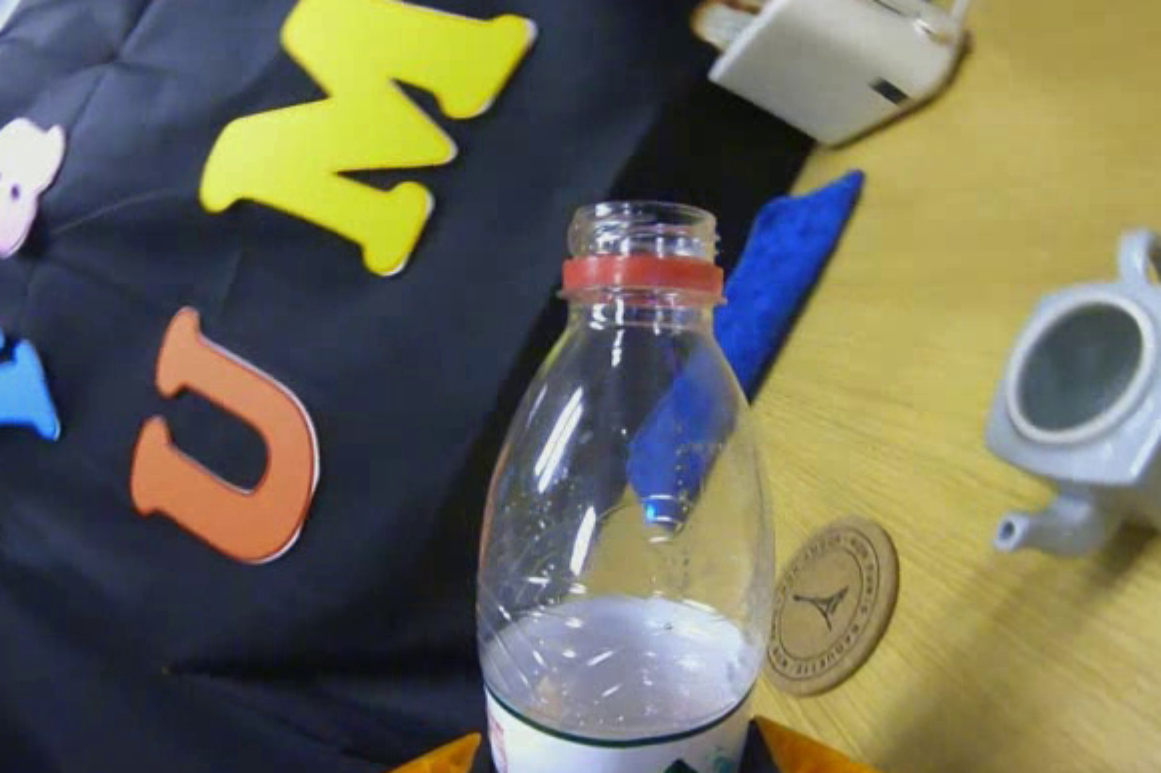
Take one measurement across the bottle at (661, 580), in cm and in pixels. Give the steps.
True size ≈ 5.2 cm
Edges: (480, 569), (771, 587)
Size in pixels = √((771 - 480)² + (587 - 569)²) = 292 px
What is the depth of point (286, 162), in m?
0.552
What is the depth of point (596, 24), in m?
0.512
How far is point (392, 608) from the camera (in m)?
0.712
